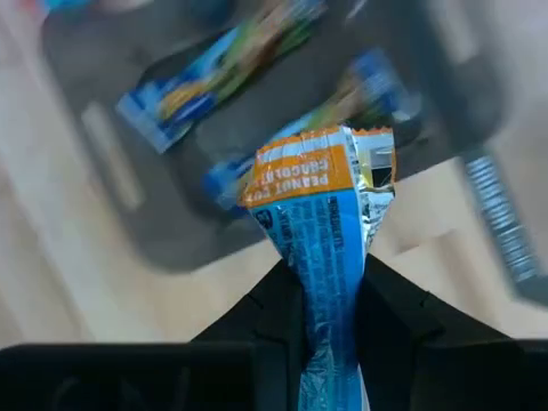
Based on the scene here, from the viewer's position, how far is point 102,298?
0.27 meters

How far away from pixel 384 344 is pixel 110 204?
9.19 inches

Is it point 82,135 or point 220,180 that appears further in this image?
point 82,135

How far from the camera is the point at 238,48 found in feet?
0.72

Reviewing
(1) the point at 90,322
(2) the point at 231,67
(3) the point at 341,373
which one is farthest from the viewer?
(1) the point at 90,322

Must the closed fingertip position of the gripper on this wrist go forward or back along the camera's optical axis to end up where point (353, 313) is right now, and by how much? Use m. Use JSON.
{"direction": "back", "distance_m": 0.022}

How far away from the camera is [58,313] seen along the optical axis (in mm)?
272

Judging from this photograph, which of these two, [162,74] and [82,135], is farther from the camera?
[82,135]

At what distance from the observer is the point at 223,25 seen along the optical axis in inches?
9.54

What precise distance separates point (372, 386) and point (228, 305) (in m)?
0.19

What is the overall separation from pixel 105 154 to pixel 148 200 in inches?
1.70

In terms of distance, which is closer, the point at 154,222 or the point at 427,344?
the point at 427,344

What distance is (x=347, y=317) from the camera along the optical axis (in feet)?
0.28

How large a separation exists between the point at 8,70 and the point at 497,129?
334 millimetres

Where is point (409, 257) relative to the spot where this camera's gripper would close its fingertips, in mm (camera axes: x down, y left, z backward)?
(18, -77, -145)

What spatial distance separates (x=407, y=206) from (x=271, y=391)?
0.23 m

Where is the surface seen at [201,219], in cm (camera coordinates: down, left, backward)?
(1.0, 4.9, -25.7)

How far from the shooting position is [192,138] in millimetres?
252

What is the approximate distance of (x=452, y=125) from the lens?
9.62 inches

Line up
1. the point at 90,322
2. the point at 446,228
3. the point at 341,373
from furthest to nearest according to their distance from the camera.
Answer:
the point at 90,322
the point at 446,228
the point at 341,373

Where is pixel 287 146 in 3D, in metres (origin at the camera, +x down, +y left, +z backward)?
(-0.014, -0.003, -0.091)

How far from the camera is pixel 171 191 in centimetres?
25.6

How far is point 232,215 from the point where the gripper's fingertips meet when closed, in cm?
15.1

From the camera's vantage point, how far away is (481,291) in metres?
0.25

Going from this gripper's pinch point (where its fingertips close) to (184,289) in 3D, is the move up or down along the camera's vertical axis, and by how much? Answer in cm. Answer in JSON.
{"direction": "down", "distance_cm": 4.1}

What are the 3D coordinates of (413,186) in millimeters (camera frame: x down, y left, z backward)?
(-13, -96, -249)

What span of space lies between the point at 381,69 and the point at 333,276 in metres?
0.18
